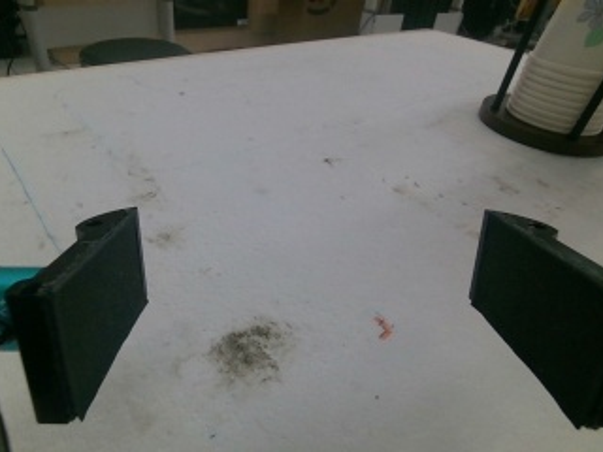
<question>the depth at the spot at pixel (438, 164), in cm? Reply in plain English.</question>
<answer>The spot at pixel (438, 164) is at a depth of 29.0 centimetres.</answer>
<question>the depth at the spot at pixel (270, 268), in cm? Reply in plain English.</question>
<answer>The spot at pixel (270, 268) is at a depth of 18.6 centimetres.</answer>
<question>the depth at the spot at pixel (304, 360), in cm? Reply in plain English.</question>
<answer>The spot at pixel (304, 360) is at a depth of 14.9 centimetres.</answer>
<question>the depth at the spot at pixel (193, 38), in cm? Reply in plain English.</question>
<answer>The spot at pixel (193, 38) is at a depth of 259.2 centimetres.</answer>
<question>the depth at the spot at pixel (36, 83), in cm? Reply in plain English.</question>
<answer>The spot at pixel (36, 83) is at a depth of 32.6 centimetres.</answer>
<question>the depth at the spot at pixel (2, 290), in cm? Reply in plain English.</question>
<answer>The spot at pixel (2, 290) is at a depth of 6.8 centimetres.</answer>
